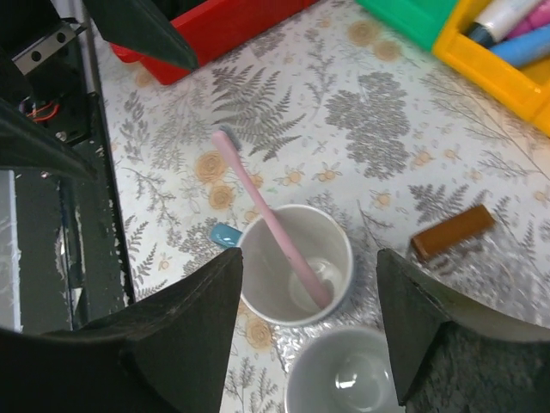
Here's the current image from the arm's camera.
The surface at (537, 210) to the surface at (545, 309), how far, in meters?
0.088 meters

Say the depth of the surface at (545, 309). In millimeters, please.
285 millimeters

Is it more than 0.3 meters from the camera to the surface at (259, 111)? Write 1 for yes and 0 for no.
1

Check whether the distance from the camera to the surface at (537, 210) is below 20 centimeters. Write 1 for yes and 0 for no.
0

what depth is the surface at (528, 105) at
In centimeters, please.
31.1 centimeters

